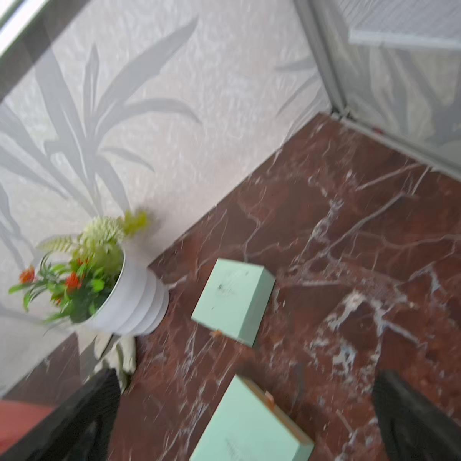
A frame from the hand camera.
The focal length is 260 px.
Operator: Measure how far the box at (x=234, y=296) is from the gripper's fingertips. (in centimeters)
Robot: 25.6
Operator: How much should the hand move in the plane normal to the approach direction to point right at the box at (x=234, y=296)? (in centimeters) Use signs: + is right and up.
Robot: -1.4, -14.1
